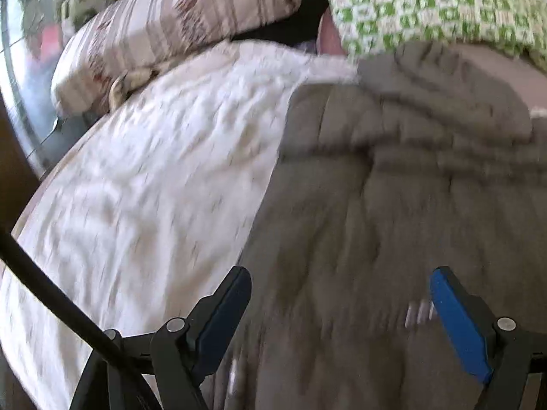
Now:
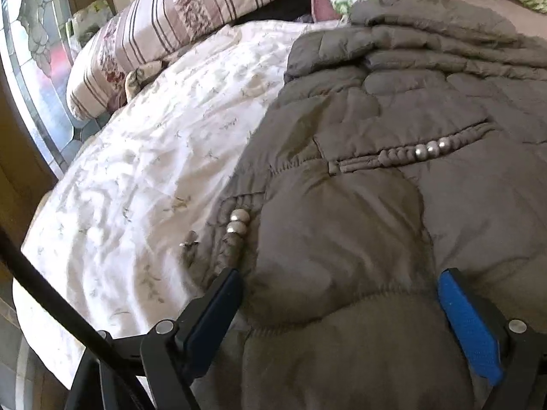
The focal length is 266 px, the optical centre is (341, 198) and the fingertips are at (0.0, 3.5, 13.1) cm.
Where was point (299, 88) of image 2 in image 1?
[294, 191]
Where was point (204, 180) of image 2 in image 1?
[191, 296]
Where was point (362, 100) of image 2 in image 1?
[360, 231]
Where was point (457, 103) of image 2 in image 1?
[455, 243]
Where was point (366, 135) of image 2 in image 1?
[359, 293]
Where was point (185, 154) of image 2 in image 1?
[170, 244]
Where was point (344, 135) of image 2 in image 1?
[338, 292]
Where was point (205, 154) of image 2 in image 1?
[190, 249]
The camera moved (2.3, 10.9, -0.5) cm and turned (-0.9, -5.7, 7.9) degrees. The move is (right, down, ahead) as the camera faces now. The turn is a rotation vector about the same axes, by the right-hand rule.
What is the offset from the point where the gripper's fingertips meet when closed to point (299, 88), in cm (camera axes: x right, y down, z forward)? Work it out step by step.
Same point in image 1: (294, 191)
Lens distortion: too large to triangulate
Estimated depth ≈ 26.5 cm
Right of the camera ≈ -4.5 cm
Down from the camera ≈ -11.7 cm
Offset = (right, down, depth) - fingertips = (-4.5, -11.7, 26.5) - (0.0, 3.5, 13.1) = (-4.5, -15.2, 13.4) cm
Between the fingers? no
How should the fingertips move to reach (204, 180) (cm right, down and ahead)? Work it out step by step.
Same point in image 1: (191, 296)
Lens distortion: too large to triangulate
Estimated depth ≈ 20.4 cm
Right of the camera ≈ -11.7 cm
Down from the camera ≈ -1.5 cm
Offset = (right, down, depth) - fingertips = (-11.7, -1.5, 20.4) - (0.0, 3.5, 13.1) = (-11.7, -5.0, 7.3) cm
Between the fingers? no
